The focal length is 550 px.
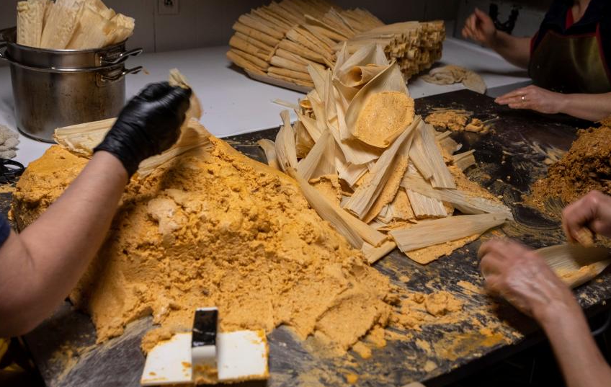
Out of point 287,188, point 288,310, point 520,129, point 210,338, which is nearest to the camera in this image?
point 210,338

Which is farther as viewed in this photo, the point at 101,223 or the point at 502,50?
the point at 502,50

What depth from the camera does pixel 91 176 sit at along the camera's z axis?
1.23 meters

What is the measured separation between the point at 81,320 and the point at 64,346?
92 millimetres

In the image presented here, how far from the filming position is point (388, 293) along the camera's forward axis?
153 centimetres

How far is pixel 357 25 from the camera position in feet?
11.0

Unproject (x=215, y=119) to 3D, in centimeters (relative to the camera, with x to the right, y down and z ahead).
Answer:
(-45, -37, 276)

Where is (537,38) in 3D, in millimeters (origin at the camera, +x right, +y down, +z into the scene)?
(1412, -945, 3343)

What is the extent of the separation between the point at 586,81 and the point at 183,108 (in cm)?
247

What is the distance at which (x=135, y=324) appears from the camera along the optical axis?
54.5 inches

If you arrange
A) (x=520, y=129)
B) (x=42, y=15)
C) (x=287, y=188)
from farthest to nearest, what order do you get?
(x=520, y=129) → (x=42, y=15) → (x=287, y=188)

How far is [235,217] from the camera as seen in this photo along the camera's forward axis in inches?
57.3

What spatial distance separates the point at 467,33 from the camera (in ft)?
12.0

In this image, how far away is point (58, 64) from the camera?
217 centimetres

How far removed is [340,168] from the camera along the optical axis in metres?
2.07

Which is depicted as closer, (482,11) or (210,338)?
(210,338)

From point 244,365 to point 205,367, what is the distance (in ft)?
0.28

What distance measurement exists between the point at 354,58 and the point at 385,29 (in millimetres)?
1016

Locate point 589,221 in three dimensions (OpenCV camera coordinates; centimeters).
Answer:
(86, 8, 166)

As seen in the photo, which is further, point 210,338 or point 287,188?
point 287,188

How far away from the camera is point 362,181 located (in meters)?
2.01

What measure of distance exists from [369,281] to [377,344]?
224mm

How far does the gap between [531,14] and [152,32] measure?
8.46 feet
